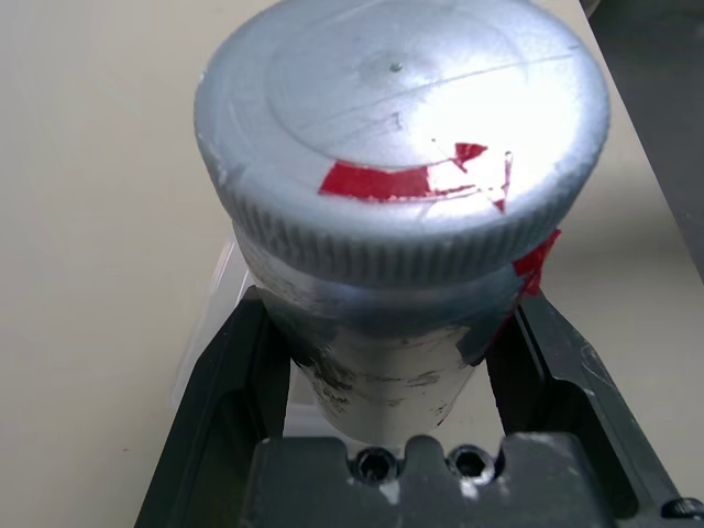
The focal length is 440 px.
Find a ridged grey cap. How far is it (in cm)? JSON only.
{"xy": [389, 142], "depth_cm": 5.5}
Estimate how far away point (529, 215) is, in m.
0.05
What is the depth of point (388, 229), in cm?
5.0
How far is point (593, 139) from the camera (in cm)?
5.4
